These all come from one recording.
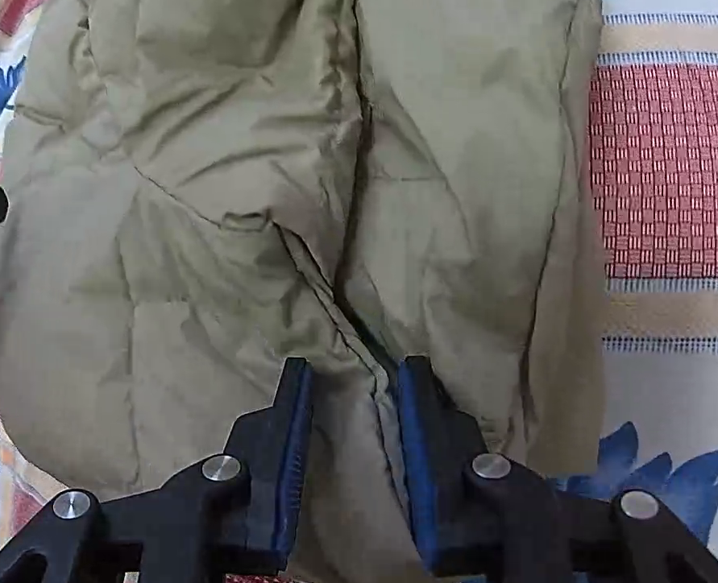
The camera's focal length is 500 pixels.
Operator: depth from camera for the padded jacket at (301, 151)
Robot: approx. 135 millimeters
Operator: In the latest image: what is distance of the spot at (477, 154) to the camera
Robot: approx. 120 millimeters
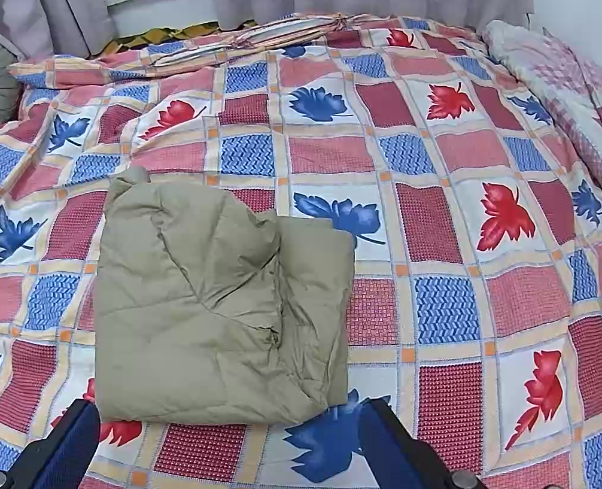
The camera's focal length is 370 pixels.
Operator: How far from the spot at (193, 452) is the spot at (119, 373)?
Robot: approx. 128 millimeters
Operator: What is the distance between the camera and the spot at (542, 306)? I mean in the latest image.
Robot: approx. 453 millimeters
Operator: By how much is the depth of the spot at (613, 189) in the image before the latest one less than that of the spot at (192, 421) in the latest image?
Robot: 129 millimeters
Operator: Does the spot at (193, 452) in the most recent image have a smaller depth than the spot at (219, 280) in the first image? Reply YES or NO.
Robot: NO
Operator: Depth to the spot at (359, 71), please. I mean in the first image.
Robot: approx. 148 millimeters
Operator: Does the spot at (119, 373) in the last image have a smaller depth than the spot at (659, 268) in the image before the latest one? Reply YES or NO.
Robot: NO
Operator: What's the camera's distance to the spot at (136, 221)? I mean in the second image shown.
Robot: approx. 420 millimeters
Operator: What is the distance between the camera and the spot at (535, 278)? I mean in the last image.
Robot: approx. 484 millimeters
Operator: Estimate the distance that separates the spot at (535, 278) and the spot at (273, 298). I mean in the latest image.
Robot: approx. 406 millimeters
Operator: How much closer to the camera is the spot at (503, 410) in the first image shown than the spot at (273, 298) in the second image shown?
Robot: 274 millimeters
